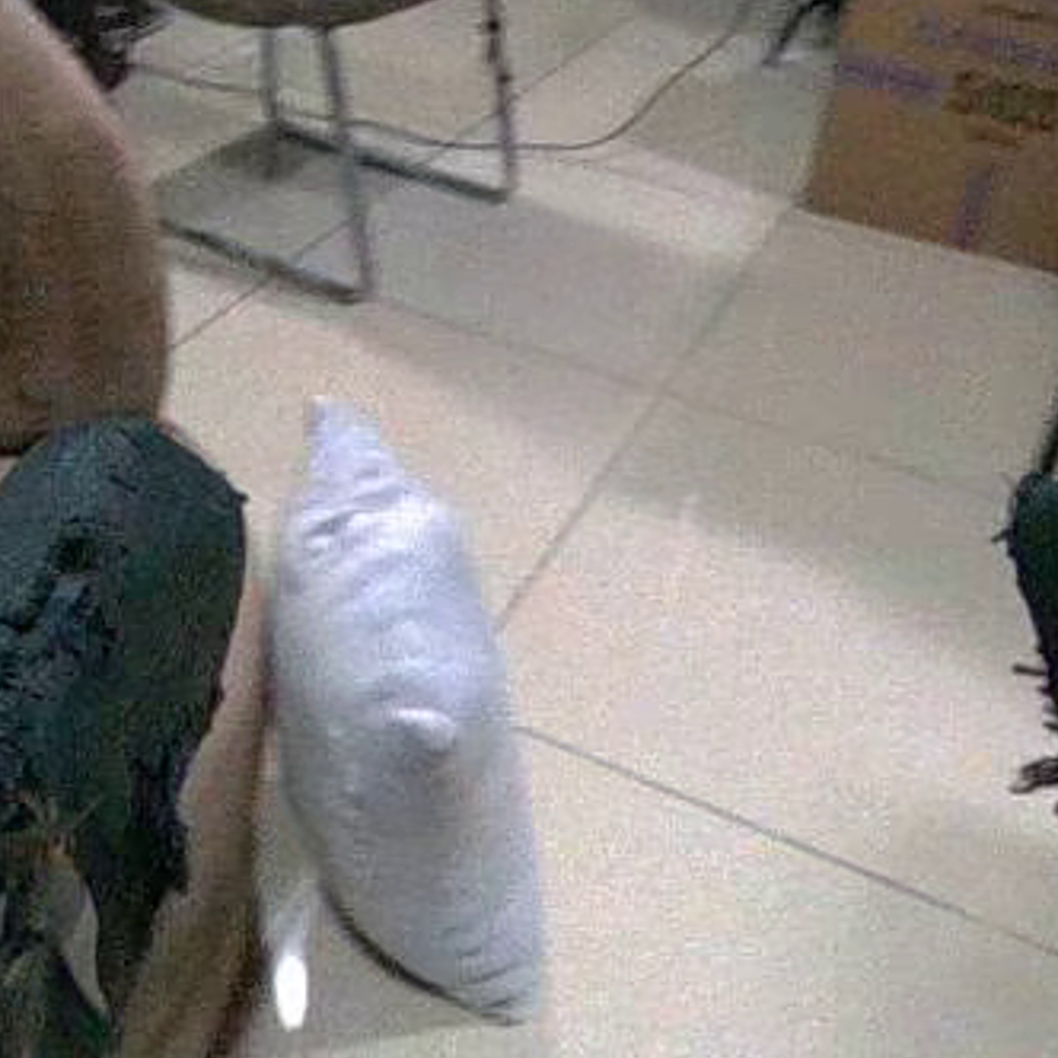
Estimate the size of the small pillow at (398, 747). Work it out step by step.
Real size ≈ 40.6 cm
Endpoints: (339, 405), (440, 989)
Size in the image = √((440 − 339)² + (989 − 405)²) = 593 px
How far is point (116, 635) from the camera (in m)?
0.074
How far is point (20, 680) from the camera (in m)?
0.066
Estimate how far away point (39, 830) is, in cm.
6.3
